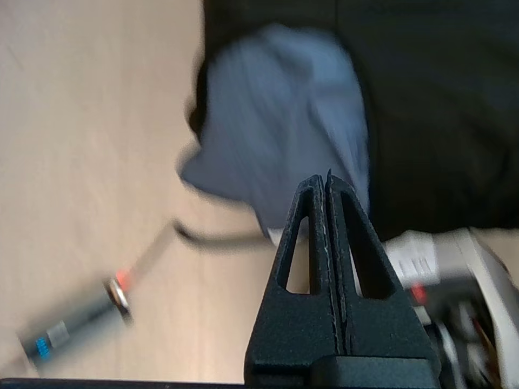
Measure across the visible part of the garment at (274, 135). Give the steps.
True span ≈ 25.5 cm
Endpoints: (274, 25), (274, 229)
Apparent span = 229 - 25 = 204 px
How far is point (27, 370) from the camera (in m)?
0.800
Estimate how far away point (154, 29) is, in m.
0.941
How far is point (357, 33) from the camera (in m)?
0.348
